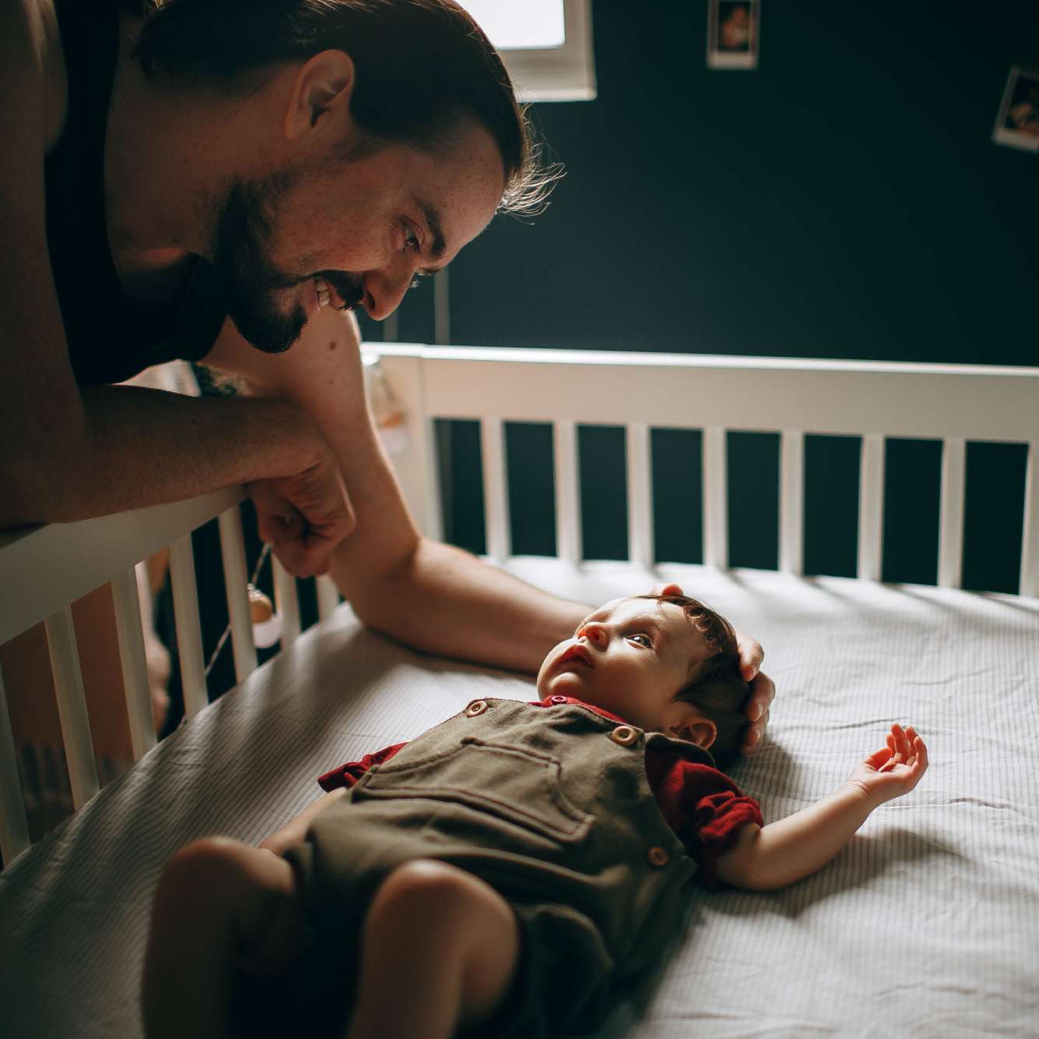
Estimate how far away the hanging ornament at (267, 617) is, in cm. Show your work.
Edge pixels: (254, 584), (261, 649)
Real size ≈ 8.6 cm
Size in the image = √((261 - 254)² + (649 - 584)²) = 65 px
Focal length ≈ 1210 px
Depth = focal length × real size / size in the image = 1210 × 8.6 / 65 = 160.1 cm
